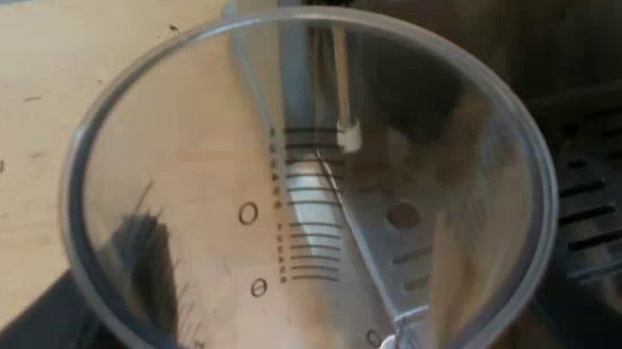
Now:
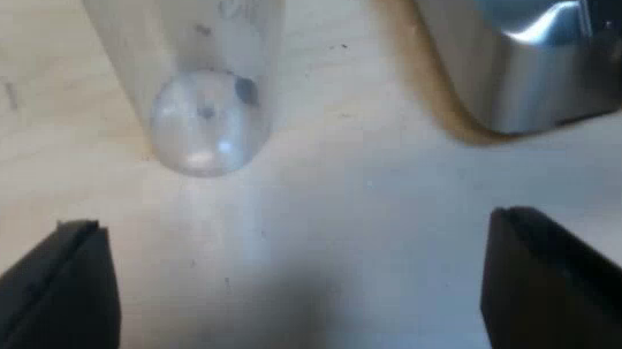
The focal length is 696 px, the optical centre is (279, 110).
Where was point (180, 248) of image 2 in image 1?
out of view
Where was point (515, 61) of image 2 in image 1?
out of view
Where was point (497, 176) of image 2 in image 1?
out of view
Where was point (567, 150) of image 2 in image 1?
out of view
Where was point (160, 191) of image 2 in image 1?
out of view
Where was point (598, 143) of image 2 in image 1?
out of view
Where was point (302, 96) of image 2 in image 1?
out of view
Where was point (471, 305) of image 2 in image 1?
out of view
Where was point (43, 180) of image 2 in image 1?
out of view
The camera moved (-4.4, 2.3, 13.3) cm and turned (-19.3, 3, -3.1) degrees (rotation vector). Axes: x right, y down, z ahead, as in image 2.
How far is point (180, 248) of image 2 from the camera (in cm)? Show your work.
Same point in image 1: out of view, so can't triangulate
Depth by eye: about 21.0 cm
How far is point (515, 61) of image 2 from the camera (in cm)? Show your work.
Same point in image 1: out of view, so can't triangulate
Depth by eye: about 19.2 cm
